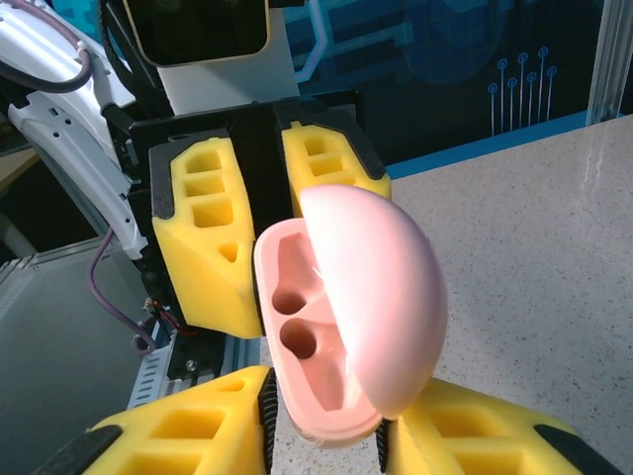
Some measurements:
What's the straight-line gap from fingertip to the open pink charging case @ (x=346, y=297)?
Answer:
4 centimetres
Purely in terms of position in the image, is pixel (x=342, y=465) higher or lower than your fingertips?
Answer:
lower
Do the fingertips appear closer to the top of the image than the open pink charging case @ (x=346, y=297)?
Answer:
no
